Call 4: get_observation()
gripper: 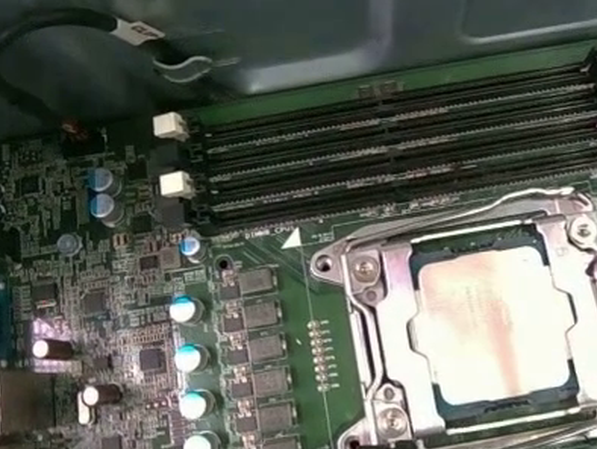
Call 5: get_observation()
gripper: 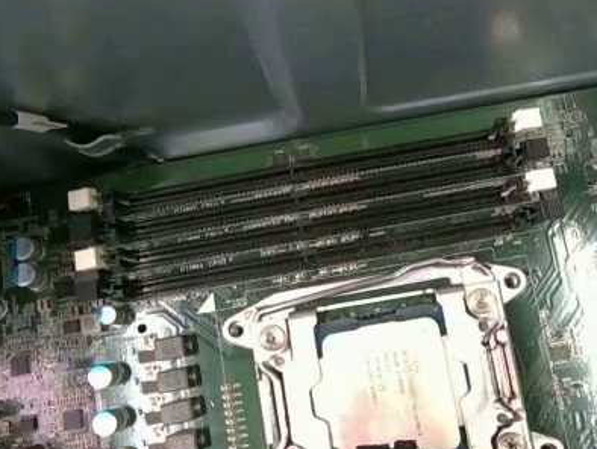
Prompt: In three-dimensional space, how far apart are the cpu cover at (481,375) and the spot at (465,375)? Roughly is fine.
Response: approximately 5 mm

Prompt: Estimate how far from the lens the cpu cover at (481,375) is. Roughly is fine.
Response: approximately 187 mm

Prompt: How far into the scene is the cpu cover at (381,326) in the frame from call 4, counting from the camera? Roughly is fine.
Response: approximately 182 mm

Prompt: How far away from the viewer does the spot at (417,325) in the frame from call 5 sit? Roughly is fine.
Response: approximately 191 mm

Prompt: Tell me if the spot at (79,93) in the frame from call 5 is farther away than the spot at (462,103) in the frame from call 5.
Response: no

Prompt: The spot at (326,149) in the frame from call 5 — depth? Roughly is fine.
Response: approximately 212 mm

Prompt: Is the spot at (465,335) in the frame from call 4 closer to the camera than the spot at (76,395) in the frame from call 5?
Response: yes

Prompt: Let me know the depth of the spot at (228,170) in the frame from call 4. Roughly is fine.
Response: approximately 202 mm

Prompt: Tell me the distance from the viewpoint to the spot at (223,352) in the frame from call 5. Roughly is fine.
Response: approximately 204 mm

